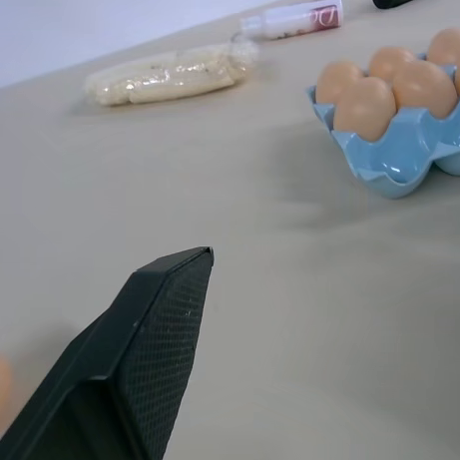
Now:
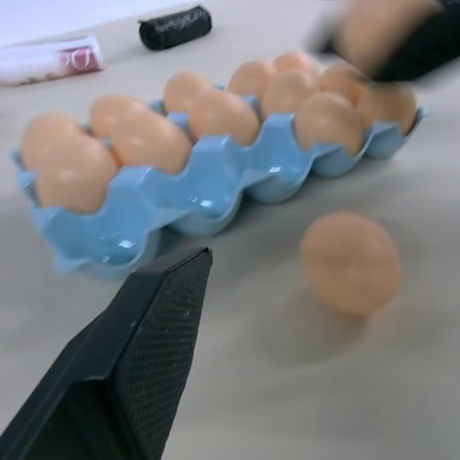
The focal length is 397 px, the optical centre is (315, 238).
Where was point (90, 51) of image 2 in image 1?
[334, 9]
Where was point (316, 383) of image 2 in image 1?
out of view
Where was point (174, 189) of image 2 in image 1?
[442, 131]
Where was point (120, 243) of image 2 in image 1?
[395, 170]
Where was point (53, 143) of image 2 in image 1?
[346, 83]
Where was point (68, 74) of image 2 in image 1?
[314, 30]
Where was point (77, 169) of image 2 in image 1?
[368, 105]
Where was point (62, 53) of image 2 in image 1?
[313, 11]
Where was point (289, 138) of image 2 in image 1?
out of view
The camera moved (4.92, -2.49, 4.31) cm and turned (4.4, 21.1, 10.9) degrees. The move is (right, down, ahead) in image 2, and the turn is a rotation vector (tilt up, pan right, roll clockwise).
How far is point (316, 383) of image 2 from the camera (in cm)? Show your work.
In image 1: out of view, so can't triangulate
Estimated depth: about 14.9 cm
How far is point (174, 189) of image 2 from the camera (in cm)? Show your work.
In image 1: (442, 131)
Lens distortion: small
With the camera's turn undone = (442, 131) rotated by (-4.4, -21.1, -10.9) degrees = (273, 159)
Shift in x = 273 - 174 = 99 px
Pixels from centre = 273 - 315 = -42 px
Depth = (focal length * move right - pixels from centre * move ahead) / shift = (397 * 4.92 - (-42) * 4.31) / 99 = (1953.24 - (-181.02)) / 99 = 2134.26 / 99 = 21.6 cm
